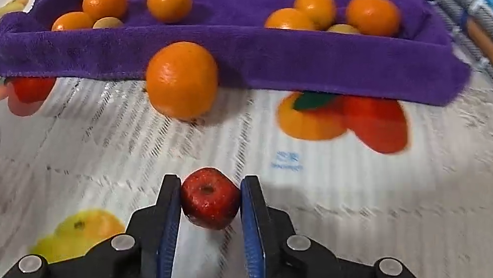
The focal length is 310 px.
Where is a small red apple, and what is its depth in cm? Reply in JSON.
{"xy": [208, 198], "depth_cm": 10.2}
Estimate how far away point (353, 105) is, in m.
0.17
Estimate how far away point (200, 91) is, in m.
0.16
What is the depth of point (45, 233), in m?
0.13
